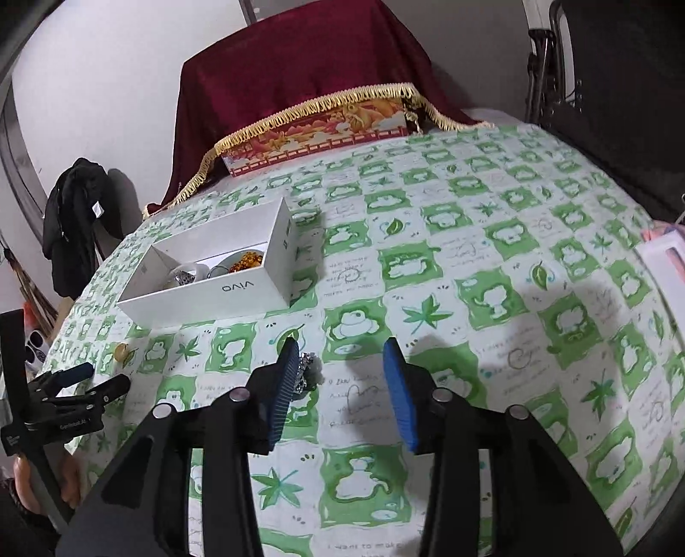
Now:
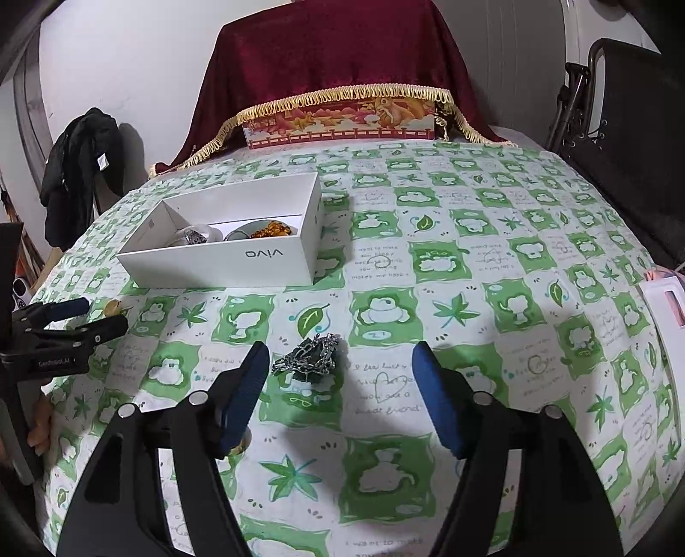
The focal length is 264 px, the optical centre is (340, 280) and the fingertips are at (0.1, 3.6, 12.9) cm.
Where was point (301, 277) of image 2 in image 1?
[276, 301]
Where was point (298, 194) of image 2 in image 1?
[267, 221]
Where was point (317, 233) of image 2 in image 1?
[290, 257]
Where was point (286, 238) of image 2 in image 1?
[255, 269]
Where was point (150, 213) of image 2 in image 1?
[143, 258]
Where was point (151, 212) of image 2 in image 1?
[144, 257]
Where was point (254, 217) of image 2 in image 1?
[235, 249]
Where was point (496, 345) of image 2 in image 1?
[471, 344]
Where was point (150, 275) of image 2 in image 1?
[149, 317]
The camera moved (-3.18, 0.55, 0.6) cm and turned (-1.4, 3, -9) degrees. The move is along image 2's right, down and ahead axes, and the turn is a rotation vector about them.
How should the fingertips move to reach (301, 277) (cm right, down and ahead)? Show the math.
In image 1: (276, 301)
Lens distortion: small
With the camera's turn undone = (276, 301) rotated by (1.4, -3, 9) degrees = (259, 283)
Shift in x = 259 - 301 = -42 px
Pixels from centre = 259 - 340 = -81 px
Depth = (focal length * move right - pixels from centre * move ahead) / shift = (264 * (-3.18) - (-81) * 0.6) / (-42) = (-839.52 - (-48.6)) / (-42) = -790.92 / (-42) = 18.8 cm
Right of the camera = (x - centre x) * depth / focal length = (301 - 340) * 18.8 / 264 = -2.8 cm
Down from the camera = (y - centre y) * depth / focal length = (277 - 280) * 18.8 / 264 = -0.2 cm
Offset = (right, down, depth) - fingertips = (-2.8, -0.2, 18.8) - (0.1, 3.6, 12.9) = (-2.9, -3.8, 5.9) cm
Between the fingers? no
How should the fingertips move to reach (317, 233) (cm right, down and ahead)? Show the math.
In image 1: (290, 257)
Lens distortion: small
With the camera's turn undone = (290, 257) rotated by (1.4, -3, 9) degrees = (280, 241)
Shift in x = 280 - 317 = -37 px
Pixels from centre = 280 - 340 = -60 px
Depth = (focal length * move right - pixels from centre * move ahead) / shift = (264 * (-3.18) - (-60) * 0.6) / (-37) = (-839.52 - (-36)) / (-37) = -803.52 / (-37) = 21.7 cm
Right of the camera = (x - centre x) * depth / focal length = (317 - 340) * 21.7 / 264 = -1.9 cm
Down from the camera = (y - centre y) * depth / focal length = (233 - 280) * 21.7 / 264 = -3.9 cm
Offset = (right, down, depth) - fingertips = (-1.9, -3.9, 21.7) - (0.1, 3.6, 12.9) = (-2.0, -7.5, 8.8) cm
Between the fingers? no
